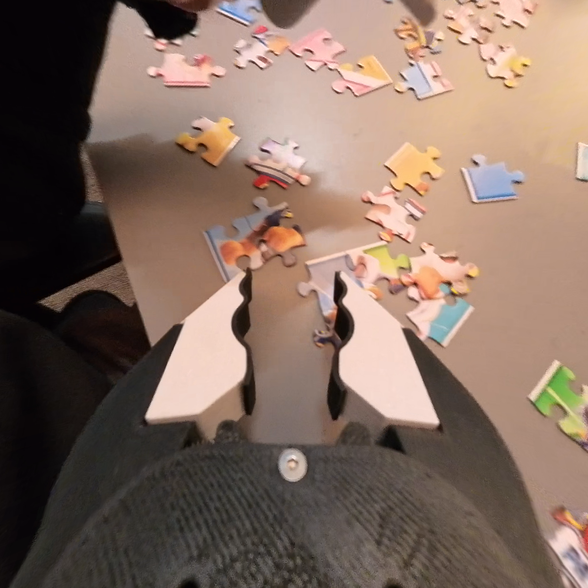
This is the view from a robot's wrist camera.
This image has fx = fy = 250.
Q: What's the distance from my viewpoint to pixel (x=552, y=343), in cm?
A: approximately 17.7 centimetres
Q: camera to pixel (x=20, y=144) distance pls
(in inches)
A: approximately 5.5 inches
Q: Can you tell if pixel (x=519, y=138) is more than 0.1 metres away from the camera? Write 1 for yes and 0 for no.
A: 1
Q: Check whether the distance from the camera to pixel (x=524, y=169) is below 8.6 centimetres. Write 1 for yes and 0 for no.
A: 0
